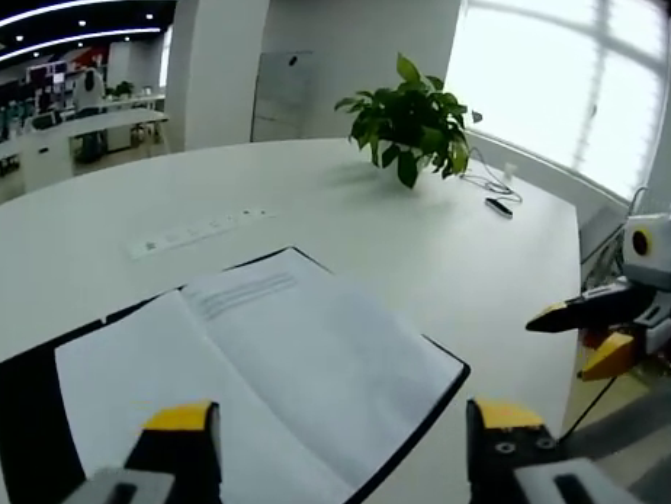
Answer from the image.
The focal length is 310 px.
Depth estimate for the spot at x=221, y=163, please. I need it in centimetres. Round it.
~85 cm
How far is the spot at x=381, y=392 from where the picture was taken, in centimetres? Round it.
~26 cm
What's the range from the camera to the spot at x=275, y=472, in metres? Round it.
~0.19 m
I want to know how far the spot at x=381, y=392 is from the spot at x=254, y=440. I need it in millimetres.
~124 mm
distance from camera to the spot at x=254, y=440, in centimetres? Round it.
~21 cm
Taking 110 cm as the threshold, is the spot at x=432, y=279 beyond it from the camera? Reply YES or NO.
NO
